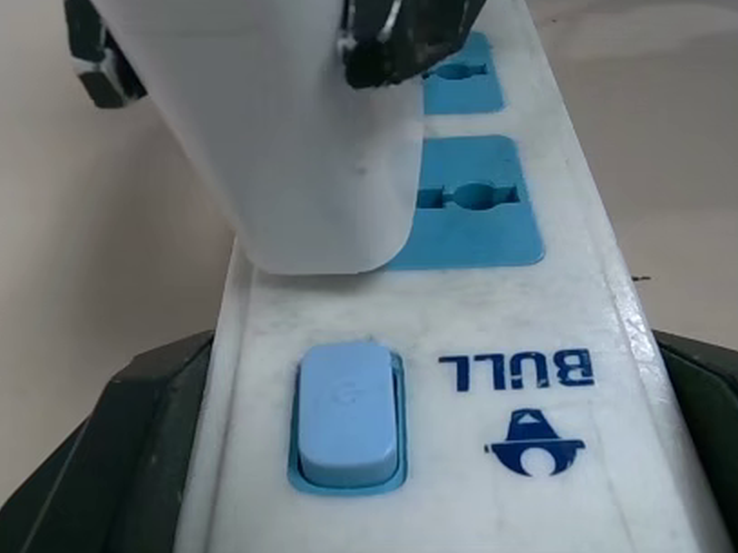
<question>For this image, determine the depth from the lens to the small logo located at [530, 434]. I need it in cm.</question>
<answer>7.9 cm.</answer>
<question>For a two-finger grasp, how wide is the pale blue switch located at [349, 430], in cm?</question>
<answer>I'd put it at 1.1 cm.</answer>
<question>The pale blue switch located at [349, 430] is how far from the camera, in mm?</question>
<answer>Its depth is about 77 mm.</answer>
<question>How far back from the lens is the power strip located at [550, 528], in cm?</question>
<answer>That's 7.0 cm.</answer>
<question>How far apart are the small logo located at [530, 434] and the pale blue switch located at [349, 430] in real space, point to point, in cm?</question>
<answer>They're about 2.0 cm apart.</answer>
